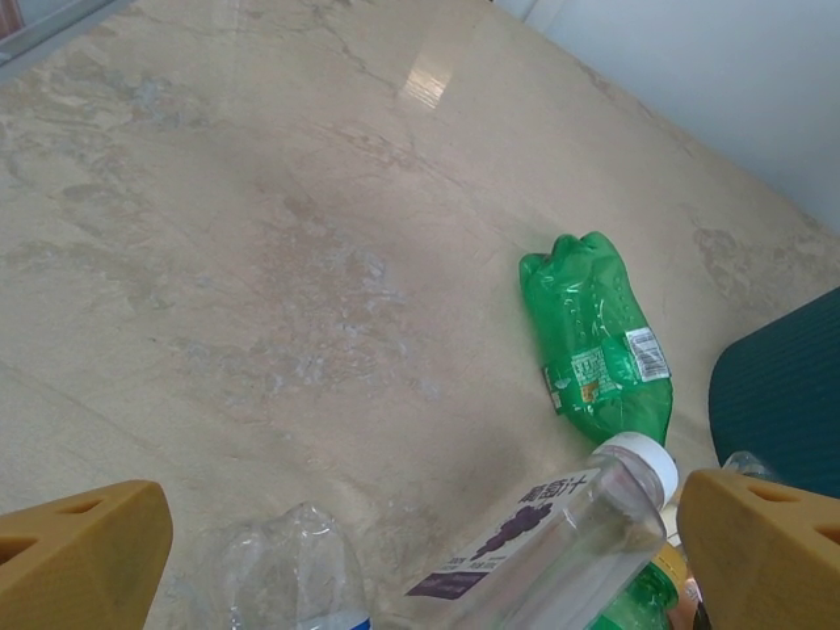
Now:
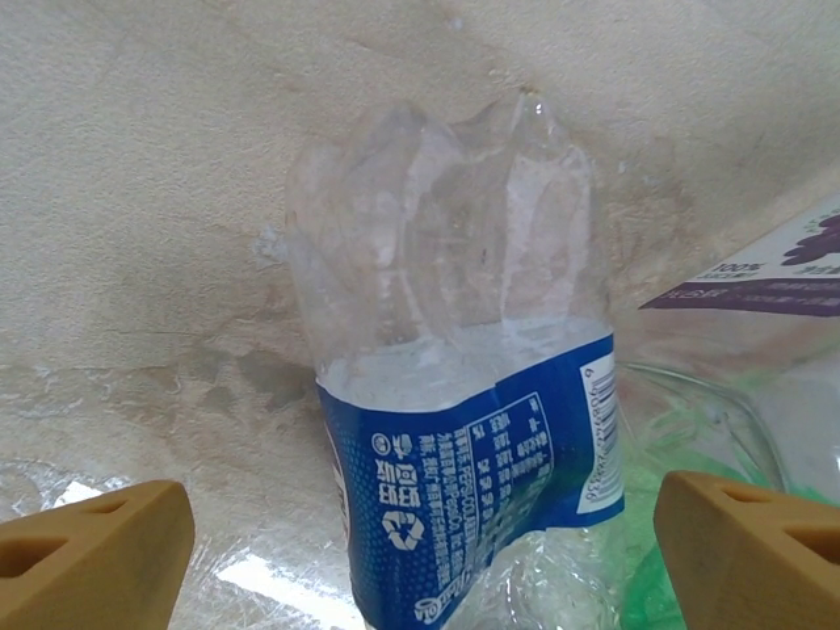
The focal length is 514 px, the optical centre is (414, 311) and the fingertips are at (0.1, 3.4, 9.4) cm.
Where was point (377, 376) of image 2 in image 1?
out of view
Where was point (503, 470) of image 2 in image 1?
out of view
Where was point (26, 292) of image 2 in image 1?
out of view
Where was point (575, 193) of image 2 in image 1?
[336, 546]
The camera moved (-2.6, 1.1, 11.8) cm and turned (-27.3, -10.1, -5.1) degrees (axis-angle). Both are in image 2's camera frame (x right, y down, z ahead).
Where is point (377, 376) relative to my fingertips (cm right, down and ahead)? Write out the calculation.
Same point in image 1: out of view, so can't triangulate
Depth ≈ 8.2 cm
Right of the camera = (x − centre x) × depth ÷ focal length = (377 − 414) × 8.2 ÷ 514 = -0.6 cm
Down from the camera = (y − centre y) × depth ÷ focal length = (376 − 311) × 8.2 ÷ 514 = 1.0 cm
From the fingertips = (right, down, depth) − fingertips = (-0.6, 1.0, 8.2) − (0.1, 3.4, 9.4) = (-0.7, -2.4, -1.2) cm
Between the fingers? no
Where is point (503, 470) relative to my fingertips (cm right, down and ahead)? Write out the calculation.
Same point in image 1: out of view, so can't triangulate
Depth ≈ 8.3 cm
Right of the camera = (x − centre x) × depth ÷ focal length = (503 − 414) × 8.3 ÷ 514 = 1.4 cm
Down from the camera = (y − centre y) × depth ÷ focal length = (470 − 311) × 8.3 ÷ 514 = 2.6 cm
From the fingertips = (right, down, depth) − fingertips = (1.4, 2.6, 8.3) − (0.1, 3.4, 9.4) = (1.3, -0.8, -1.1) cm
Between the fingers? maybe
